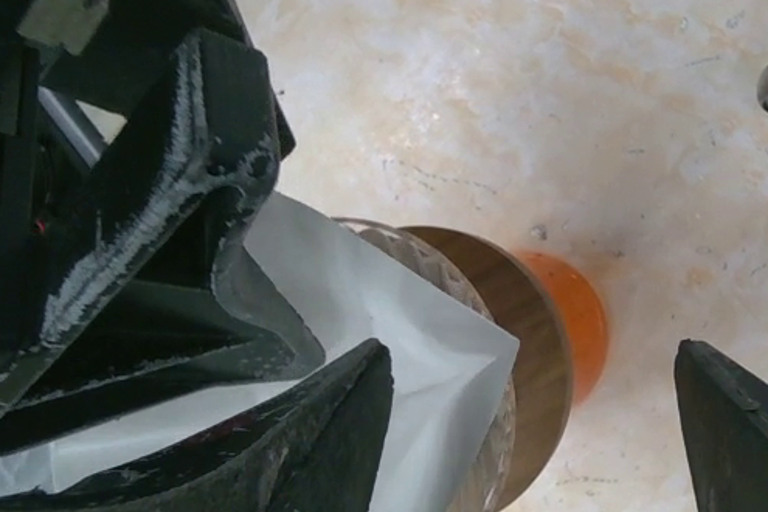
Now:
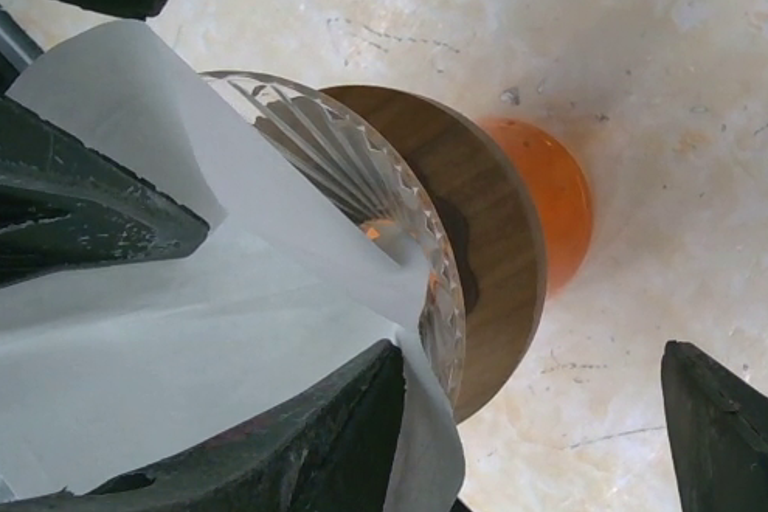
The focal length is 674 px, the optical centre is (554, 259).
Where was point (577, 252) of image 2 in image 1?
[594, 372]
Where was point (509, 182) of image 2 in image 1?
[547, 310]
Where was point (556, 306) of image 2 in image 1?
[574, 418]
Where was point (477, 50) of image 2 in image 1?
[511, 192]
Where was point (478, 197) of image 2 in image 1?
[521, 321]
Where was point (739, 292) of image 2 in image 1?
hidden
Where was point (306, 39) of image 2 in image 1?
[364, 176]
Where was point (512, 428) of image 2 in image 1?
out of view
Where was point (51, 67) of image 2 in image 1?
moved
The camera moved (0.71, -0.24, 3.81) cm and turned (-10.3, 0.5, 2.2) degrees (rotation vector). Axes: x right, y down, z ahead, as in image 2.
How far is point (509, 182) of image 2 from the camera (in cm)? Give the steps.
In image 1: (547, 310)
Lens distortion: small
With the camera's turn undone = (547, 310) rotated by (10.3, -0.5, -2.2) degrees = (541, 189)
Parallax in x = 541 - 509 = 32 px
Pixels from centre = 541 - 554 = -13 px
Depth = (focal length * move right - pixels from centre * move ahead) / parallax = (674 * 0.71 - (-13) * 3.81) / 32 = (478.54 - (-49.53)) / 32 = 528.07 / 32 = 16.5 cm
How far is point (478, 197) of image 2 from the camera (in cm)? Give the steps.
In image 1: (521, 321)
Lens distortion: small
With the camera's turn undone = (521, 321) rotated by (10.3, -0.5, -2.2) degrees = (515, 201)
Parallax in x = 515 - 478 = 37 px
Pixels from centre = 515 - 554 = -39 px
Depth = (focal length * move right - pixels from centre * move ahead) / parallax = (674 * 0.71 - (-39) * 3.81) / 37 = (478.54 - (-148.59)) / 37 = 627.13 / 37 = 16.9 cm
